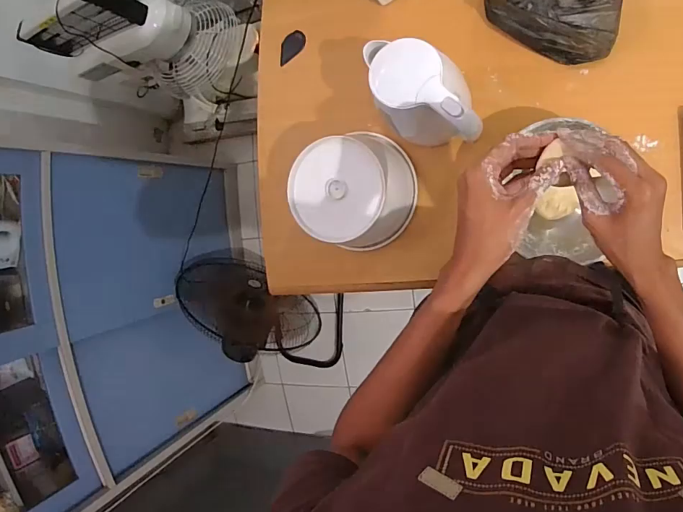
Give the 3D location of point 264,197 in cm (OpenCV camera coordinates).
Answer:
(-15.9, -11.3, 88.8)

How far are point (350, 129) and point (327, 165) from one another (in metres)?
0.148

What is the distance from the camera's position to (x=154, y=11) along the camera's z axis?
3.198ft

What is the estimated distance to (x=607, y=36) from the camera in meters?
0.578

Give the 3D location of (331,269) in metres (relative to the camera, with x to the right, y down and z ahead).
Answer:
(-0.019, 0.026, 0.852)

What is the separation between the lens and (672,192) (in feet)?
2.030

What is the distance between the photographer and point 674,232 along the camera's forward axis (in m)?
0.621

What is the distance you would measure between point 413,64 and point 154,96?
1.458 metres

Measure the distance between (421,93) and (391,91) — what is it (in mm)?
42

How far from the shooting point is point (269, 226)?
887 millimetres

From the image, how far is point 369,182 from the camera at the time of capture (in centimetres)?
67.1

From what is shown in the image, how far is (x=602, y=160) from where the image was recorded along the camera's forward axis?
1.054 ft

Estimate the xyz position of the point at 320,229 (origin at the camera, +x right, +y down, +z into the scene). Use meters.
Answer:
(-0.033, -0.041, 0.713)

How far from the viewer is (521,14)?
598 mm

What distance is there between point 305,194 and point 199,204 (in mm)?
682

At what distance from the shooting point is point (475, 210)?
0.369 metres
